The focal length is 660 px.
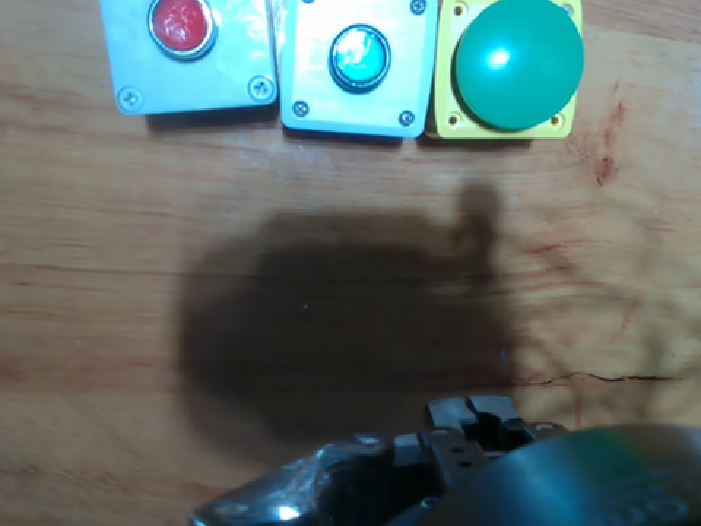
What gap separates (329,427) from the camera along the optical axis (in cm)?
44.2

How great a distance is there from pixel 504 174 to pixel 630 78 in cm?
9.4

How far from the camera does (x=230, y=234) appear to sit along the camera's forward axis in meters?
0.41

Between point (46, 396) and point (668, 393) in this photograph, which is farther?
point (668, 393)

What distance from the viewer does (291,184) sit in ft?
1.32

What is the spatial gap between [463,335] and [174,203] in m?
0.20

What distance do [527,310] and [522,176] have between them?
8.8cm

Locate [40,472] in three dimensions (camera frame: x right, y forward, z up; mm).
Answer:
(-203, 435, -137)

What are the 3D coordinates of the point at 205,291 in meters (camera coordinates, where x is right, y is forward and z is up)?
(-0.091, 0.415, -0.018)

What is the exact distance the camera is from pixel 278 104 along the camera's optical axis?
39.2 centimetres

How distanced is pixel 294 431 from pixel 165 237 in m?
0.15

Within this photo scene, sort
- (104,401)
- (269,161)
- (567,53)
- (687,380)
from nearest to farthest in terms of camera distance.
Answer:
(567,53), (269,161), (104,401), (687,380)

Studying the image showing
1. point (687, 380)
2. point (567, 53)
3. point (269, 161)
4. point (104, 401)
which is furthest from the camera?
point (687, 380)

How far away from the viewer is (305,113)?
0.32 meters

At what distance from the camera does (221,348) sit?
424 millimetres

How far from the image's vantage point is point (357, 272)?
16.51 inches

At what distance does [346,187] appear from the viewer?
16.00 inches

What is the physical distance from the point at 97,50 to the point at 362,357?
0.798 feet

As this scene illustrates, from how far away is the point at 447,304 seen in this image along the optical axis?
16.87 inches

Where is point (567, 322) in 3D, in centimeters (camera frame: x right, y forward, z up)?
(14.4, 43.8, -3.9)

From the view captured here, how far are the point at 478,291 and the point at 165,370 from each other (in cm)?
20.8

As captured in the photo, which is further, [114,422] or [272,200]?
[114,422]

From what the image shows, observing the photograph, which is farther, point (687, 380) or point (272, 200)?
point (687, 380)
